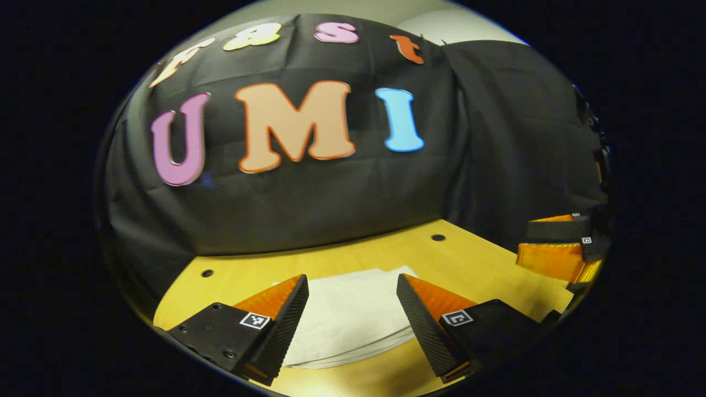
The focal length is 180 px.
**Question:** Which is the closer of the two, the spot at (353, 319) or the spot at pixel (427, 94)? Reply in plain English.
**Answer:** Looking at the spot at (353, 319) and the spot at pixel (427, 94), what sits nearer the lens is the spot at (353, 319).

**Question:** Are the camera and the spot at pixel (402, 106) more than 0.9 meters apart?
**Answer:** No

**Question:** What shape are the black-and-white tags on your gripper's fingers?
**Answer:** The tags are square.

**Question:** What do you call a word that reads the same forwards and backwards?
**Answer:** A palindrome

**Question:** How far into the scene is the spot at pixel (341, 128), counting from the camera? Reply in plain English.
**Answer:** The depth of the spot at pixel (341, 128) is 0.475 meters.

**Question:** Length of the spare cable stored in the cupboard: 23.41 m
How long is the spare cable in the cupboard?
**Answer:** 23.41 m

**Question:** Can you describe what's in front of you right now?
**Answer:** I see a light wooden table with some pale, flat sheets lying on it between my two black and orange gripper fingers. Behind it hangs a dark backdrop with colourful letters, and another black and orange device is off to the right.

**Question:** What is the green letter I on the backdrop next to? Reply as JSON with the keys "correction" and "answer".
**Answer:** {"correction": "The letter I is blue, not green.", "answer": "It is next to the letter M."}

